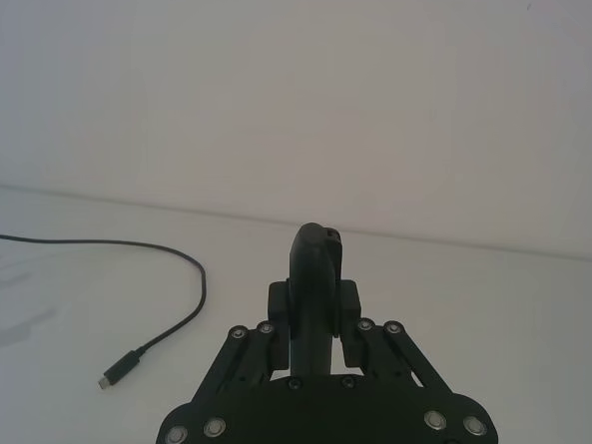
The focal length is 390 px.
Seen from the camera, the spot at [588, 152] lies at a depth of 459 mm.
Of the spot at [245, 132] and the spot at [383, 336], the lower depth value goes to the spot at [383, 336].
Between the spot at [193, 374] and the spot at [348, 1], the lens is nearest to the spot at [193, 374].
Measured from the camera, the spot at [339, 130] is 512 mm away.
